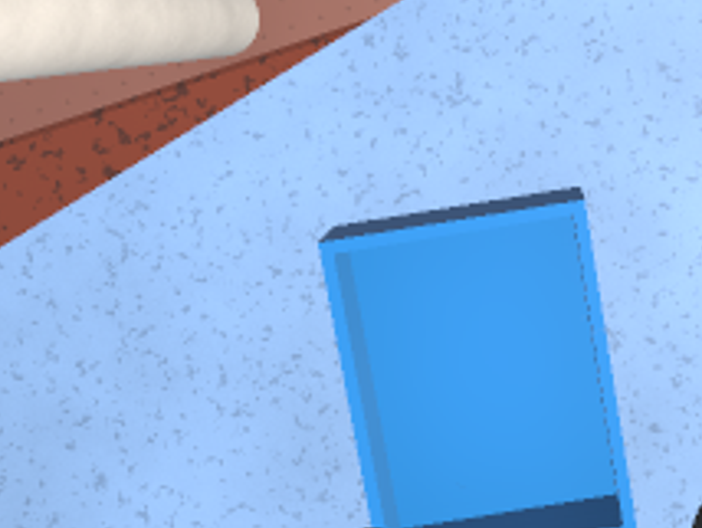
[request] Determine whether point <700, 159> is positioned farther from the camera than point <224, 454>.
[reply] no
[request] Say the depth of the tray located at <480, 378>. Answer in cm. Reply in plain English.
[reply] 30.5 centimeters, roughly.
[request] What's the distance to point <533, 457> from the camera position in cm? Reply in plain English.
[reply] Estimated at 30.8 centimeters.
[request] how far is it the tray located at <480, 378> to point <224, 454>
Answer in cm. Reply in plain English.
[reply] I'd say 8.0 centimeters.
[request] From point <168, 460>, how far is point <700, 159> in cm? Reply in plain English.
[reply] Looks like 18.1 centimeters.
